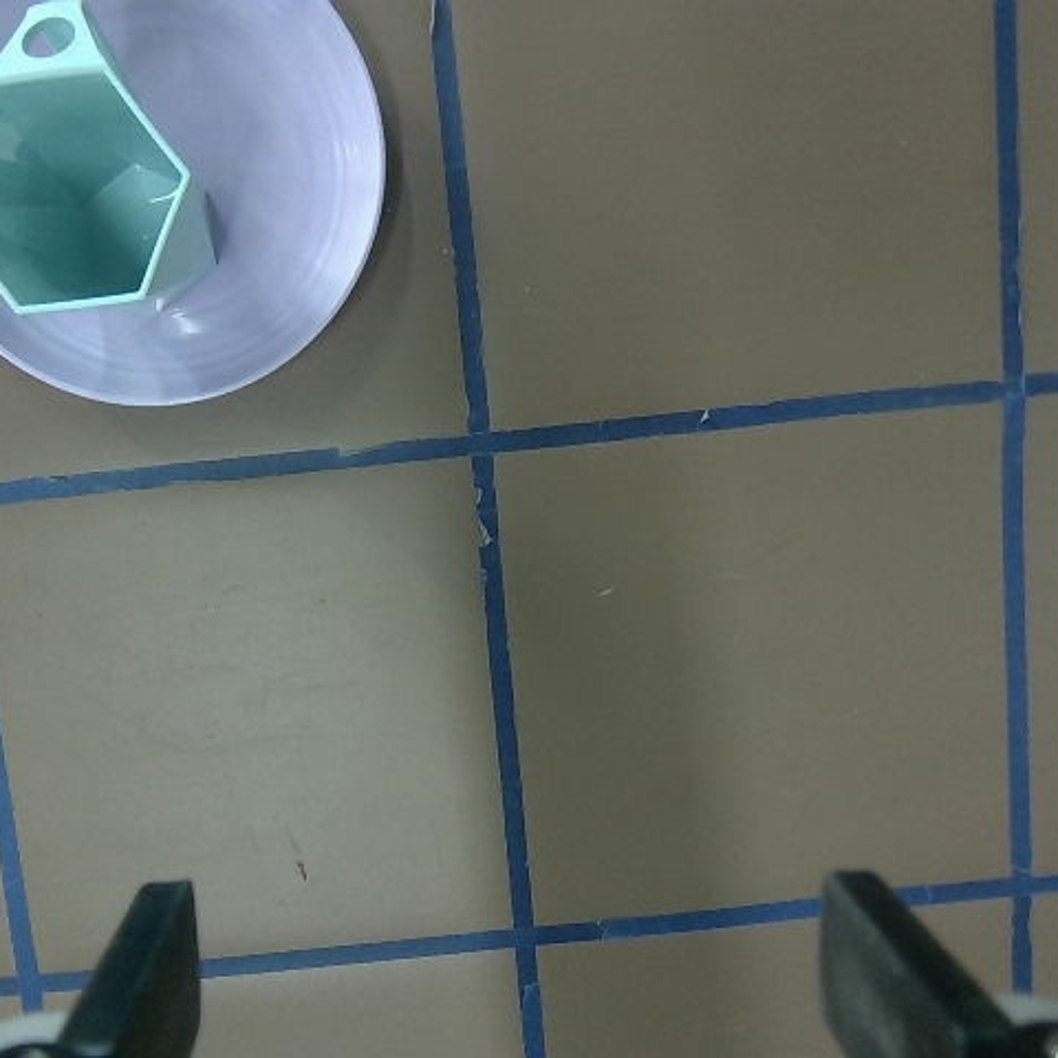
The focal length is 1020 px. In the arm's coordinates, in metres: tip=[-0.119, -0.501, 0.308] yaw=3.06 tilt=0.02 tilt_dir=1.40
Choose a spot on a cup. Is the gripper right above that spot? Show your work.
Cup: pixel (67, 186)
Where the gripper would land: (451, 570)
Offset right in the image ≈ -0.159 m
Offset up in the image ≈ 0.169 m
Image right, in the arm's axes = (cos(yaw), sin(yaw)) = (cos(3.06), sin(3.06)) = (-0.997, 0.082)
Image up, in the arm's axes = (-sin(yaw), cos(yaw)) = (-0.082, -0.997)
Move = offset right × image right + offset up × image up = -0.159 × (-0.997, 0.082) + 0.169 × (-0.082, -0.997) = (0.145, -0.182) m
Goal = tip + move = (-0.119, -0.501) + (0.145, -0.182) = (0.026, -0.683) m
Distance to move = √(0.145² + (-0.182)²) = 0.233 m
Lined up (within 0.02 m)? 0.233 ≥ 0.02, so no
